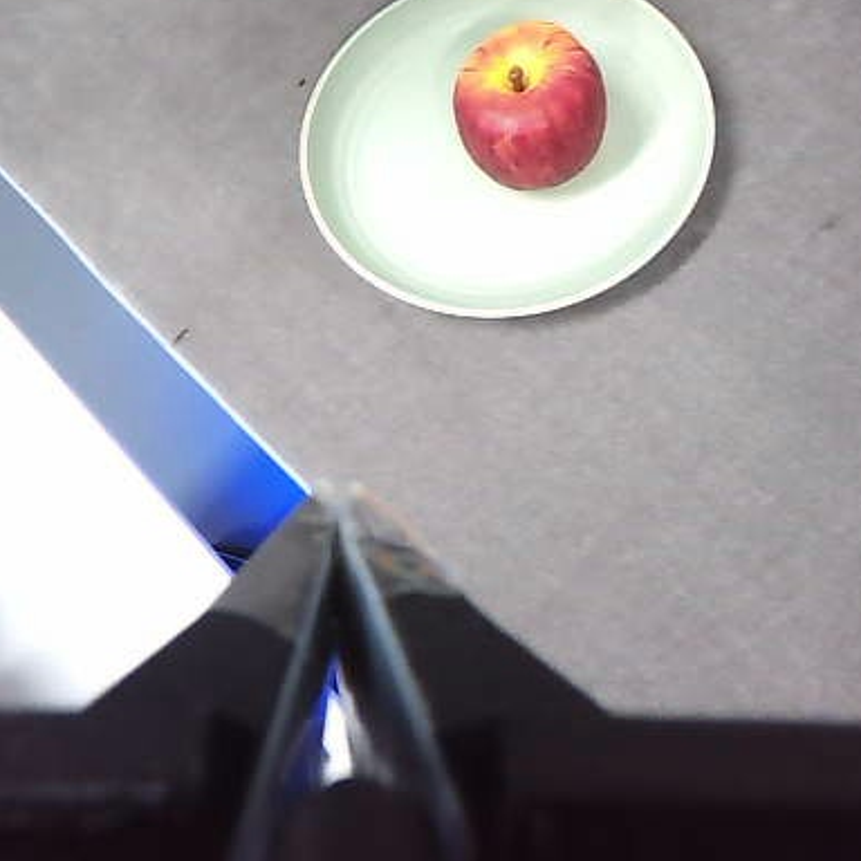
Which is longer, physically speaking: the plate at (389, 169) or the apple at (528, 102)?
the plate
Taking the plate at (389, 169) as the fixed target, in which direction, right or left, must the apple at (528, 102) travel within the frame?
left
